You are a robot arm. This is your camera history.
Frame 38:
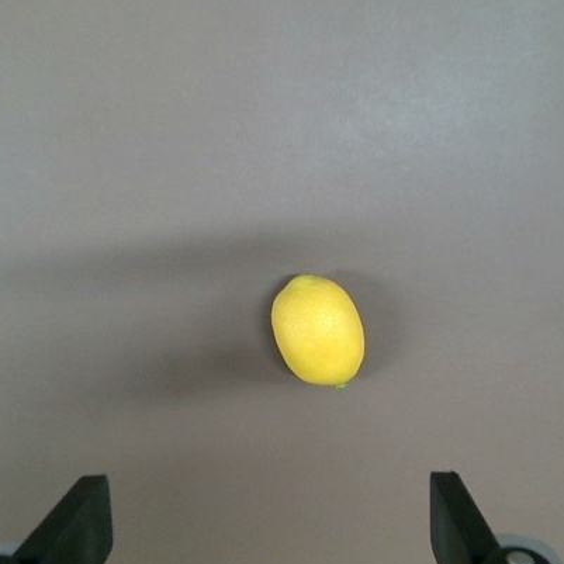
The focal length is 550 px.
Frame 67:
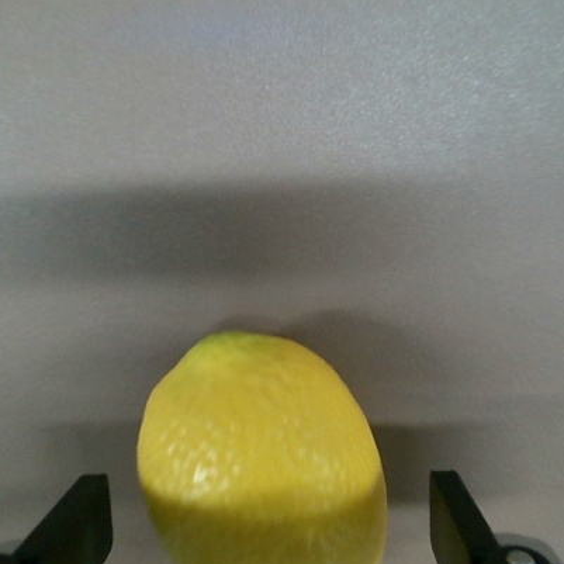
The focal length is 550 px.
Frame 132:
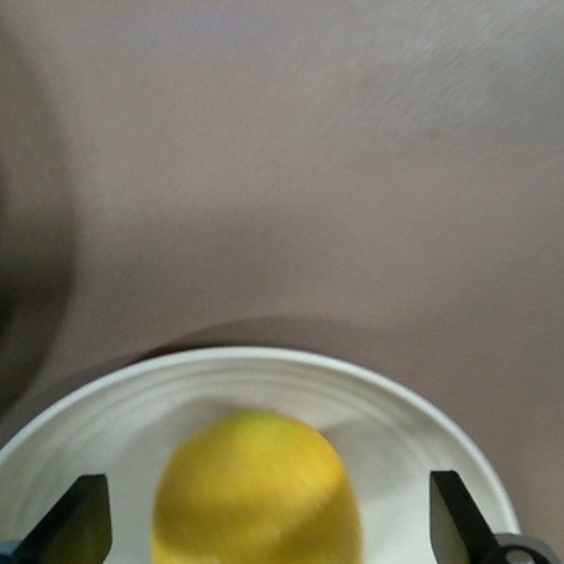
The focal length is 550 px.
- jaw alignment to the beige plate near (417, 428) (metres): 0.05 right, 0.01 up
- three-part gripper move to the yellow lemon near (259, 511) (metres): 0.00 left, 0.00 down, 0.01 back
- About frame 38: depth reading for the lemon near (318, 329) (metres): 0.39
